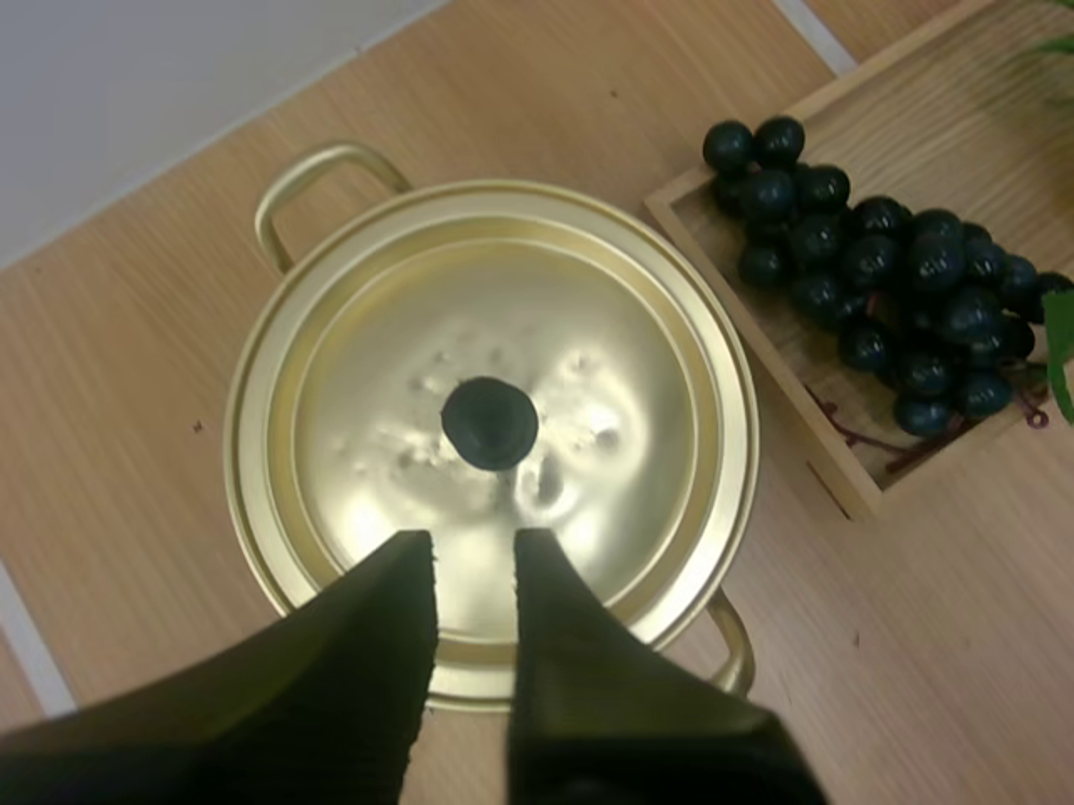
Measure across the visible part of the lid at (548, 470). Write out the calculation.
True size ≈ 17.1 cm
Edges: (273, 301), (720, 576)
Size in pixels = √((720 − 273)² + (576 − 301)²) = 525 px
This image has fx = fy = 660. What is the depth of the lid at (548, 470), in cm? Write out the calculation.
Distance = focal length × true size / size in pixels = 660 × 17.1 / 525 = 21.5 cm
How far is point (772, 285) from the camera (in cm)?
26.4
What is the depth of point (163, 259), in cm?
30.1
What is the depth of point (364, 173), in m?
0.307
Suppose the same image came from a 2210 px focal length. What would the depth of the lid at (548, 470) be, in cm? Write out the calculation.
Distance = focal length × true size / size in pixels = 2210 × 17.1 / 525 = 72.0 cm
